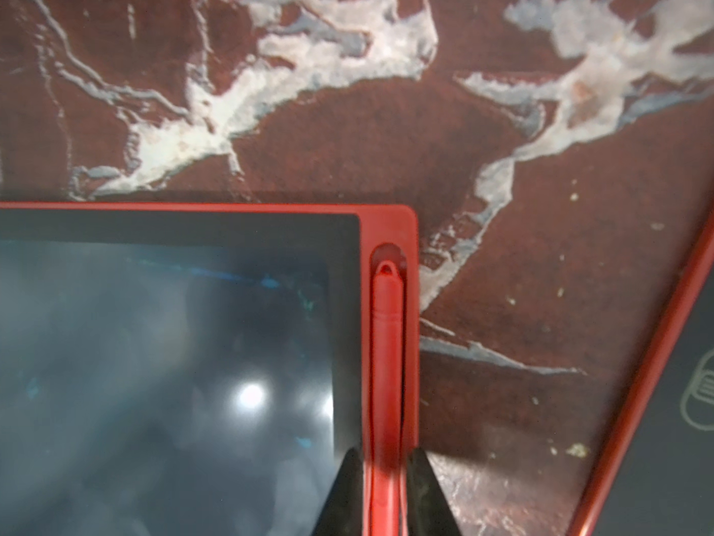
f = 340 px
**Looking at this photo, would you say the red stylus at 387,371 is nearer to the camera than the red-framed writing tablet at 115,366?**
Yes

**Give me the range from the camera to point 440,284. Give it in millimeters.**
About 93 mm

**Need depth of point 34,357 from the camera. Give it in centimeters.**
About 12.8 cm

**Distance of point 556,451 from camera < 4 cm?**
No

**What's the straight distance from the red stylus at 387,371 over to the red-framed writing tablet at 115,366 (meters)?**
About 0.093 m

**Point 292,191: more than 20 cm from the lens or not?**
No

